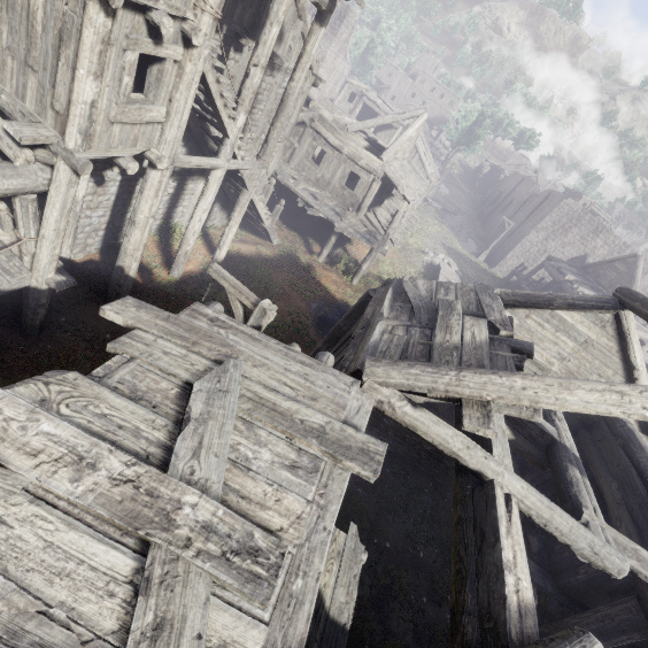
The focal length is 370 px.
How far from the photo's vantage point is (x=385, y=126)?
36.8 m

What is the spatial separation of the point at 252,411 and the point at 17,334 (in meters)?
8.47

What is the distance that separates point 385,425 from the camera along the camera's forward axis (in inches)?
475

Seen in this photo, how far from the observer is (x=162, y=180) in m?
9.28

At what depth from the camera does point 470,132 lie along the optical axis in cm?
6330

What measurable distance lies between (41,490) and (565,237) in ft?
136

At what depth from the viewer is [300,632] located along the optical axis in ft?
9.04

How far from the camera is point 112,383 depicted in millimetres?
3835

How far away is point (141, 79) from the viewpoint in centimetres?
842

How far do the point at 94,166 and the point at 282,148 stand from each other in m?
9.63

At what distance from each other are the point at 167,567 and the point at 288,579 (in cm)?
95

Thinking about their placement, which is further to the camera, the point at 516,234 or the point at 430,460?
the point at 516,234

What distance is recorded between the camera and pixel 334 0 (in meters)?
10.1

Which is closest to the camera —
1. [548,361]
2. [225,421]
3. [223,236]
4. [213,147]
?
[225,421]

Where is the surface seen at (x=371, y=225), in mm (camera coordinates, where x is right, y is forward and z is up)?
(2824, 21384, 5786)

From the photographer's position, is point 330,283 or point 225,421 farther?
point 330,283

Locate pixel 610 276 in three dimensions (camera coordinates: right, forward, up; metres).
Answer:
(20.24, 25.33, 3.39)

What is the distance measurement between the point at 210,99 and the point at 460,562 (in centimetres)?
1079

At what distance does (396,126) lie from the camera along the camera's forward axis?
34.4 metres

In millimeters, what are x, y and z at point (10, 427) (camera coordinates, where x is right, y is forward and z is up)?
(-2541, 3076, -841)

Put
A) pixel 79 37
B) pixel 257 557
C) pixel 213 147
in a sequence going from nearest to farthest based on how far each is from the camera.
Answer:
pixel 257 557 → pixel 79 37 → pixel 213 147

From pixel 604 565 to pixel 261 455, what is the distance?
5.60 meters

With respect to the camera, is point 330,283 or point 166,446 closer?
point 166,446
